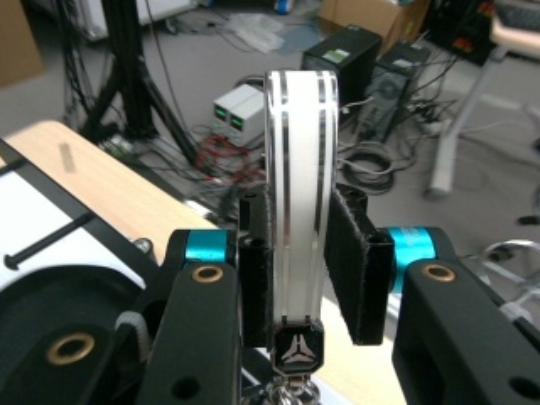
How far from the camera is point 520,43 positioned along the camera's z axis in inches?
42.11

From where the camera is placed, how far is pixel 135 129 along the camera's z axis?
1362 mm

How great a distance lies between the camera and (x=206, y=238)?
3.50 inches

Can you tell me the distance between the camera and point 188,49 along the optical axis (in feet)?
6.775

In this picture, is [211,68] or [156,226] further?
[211,68]

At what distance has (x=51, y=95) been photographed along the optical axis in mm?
1571

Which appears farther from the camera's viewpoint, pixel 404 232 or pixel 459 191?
pixel 459 191

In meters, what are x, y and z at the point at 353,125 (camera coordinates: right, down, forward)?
(0.367, -0.339, 1.625)

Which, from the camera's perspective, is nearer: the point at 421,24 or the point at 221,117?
the point at 221,117

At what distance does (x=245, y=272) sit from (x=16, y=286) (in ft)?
1.108

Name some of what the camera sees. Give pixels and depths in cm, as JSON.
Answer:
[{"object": "white key fob", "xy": [301, 221], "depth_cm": 10.6}]

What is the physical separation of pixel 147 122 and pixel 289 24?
4.963 ft

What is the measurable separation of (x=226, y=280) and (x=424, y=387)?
0.040m

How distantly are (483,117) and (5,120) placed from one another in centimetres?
219.5

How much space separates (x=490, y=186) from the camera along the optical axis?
1533mm

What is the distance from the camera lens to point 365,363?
358mm

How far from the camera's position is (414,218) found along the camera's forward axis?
1.358 meters

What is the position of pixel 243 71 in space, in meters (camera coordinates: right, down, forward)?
(-0.142, -0.704, 1.966)
